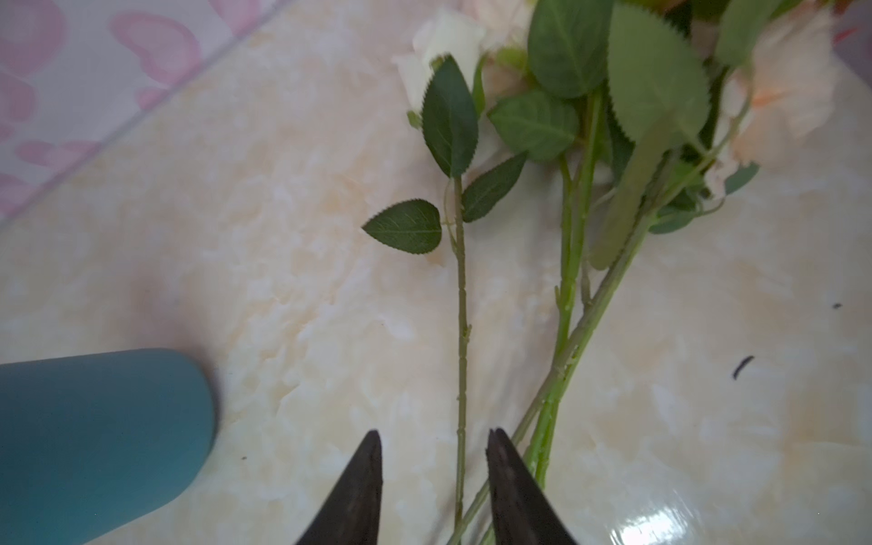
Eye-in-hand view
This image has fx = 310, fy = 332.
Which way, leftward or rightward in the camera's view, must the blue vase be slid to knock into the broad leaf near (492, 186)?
rightward
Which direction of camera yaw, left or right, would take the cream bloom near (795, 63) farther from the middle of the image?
left
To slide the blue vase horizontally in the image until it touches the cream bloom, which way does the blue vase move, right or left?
right
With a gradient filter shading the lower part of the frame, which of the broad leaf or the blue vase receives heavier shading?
the blue vase
